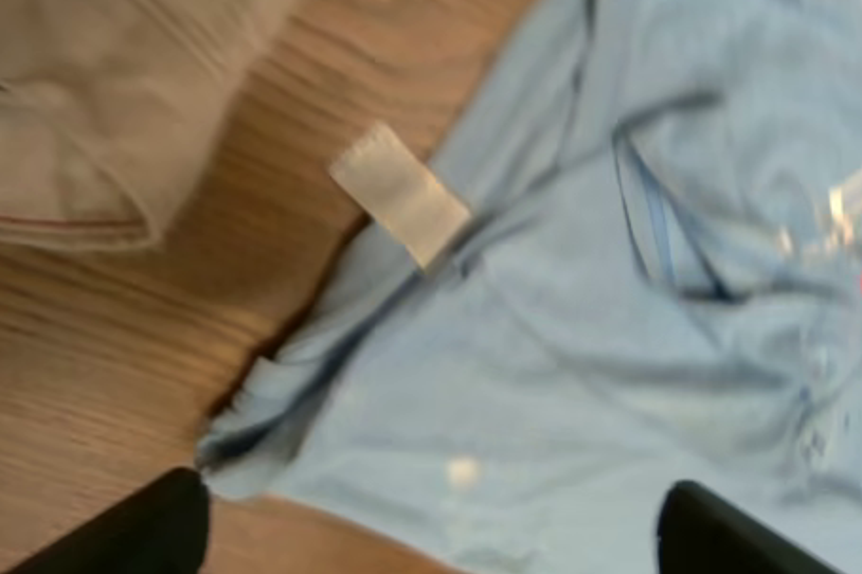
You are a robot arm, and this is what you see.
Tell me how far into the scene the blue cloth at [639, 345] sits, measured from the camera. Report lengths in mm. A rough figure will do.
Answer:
About 262 millimeters
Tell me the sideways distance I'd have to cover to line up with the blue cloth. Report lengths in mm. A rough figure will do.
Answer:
Right by 87 millimeters
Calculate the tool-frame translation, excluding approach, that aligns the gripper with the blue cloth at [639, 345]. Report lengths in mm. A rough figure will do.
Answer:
Right by 87 millimeters; down by 67 millimeters
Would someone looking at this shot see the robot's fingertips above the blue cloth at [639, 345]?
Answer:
No
